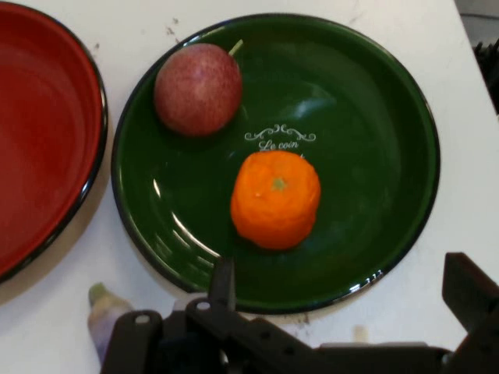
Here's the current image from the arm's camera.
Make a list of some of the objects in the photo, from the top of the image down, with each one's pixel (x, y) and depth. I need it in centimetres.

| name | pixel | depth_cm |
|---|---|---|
| green plate | [323, 91] | 36.6 |
| red plate | [53, 109] | 37.5 |
| purple eggplant | [107, 307] | 30.8 |

